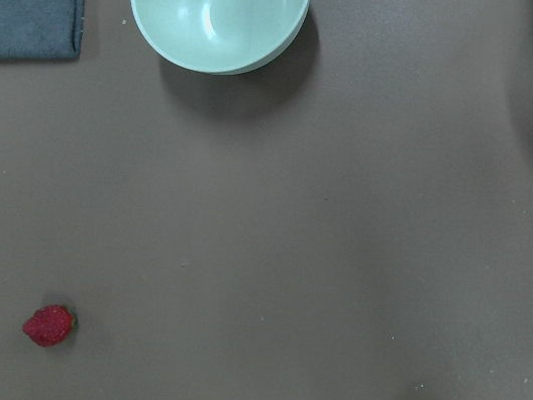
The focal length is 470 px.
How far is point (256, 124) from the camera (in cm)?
37.6
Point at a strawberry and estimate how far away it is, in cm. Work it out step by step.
Position in the image: (48, 325)
Endpoints: (36, 310), (65, 339)
Span in pixels = √((65 - 36)² + (339 - 310)²) = 41 px
Physical span ≈ 3.3 cm
Distance from the camera = focal length × physical span / span in pixels = 470 × 3.3 / 41 = 37.8 cm
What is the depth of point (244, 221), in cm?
37.0
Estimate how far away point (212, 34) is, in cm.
37.4
